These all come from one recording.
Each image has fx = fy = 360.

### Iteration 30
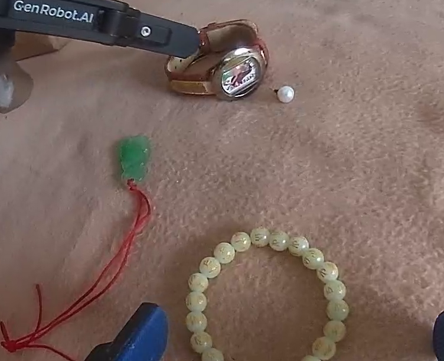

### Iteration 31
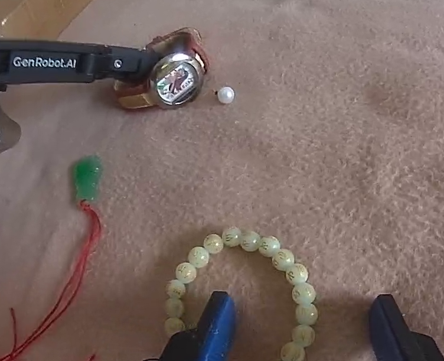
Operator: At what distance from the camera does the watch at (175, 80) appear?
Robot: around 19.2 cm
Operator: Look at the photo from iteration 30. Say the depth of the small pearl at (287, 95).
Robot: around 18.5 cm
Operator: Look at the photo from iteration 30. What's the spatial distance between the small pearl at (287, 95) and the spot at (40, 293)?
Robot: around 15.7 cm
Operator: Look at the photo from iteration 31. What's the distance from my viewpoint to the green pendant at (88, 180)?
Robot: around 18.4 cm
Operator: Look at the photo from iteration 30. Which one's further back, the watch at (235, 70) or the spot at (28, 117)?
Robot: the spot at (28, 117)
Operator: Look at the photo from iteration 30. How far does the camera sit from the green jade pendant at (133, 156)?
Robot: around 18.3 cm
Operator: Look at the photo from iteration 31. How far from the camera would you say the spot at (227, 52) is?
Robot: around 21.7 cm
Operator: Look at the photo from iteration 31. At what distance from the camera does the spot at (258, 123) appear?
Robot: around 17.3 cm
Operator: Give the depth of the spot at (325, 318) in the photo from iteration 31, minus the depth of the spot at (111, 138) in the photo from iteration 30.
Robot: -8.9 cm
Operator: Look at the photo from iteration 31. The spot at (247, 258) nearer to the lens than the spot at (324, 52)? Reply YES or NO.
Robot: YES
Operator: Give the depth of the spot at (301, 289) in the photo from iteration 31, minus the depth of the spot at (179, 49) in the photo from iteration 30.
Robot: -7.7 cm
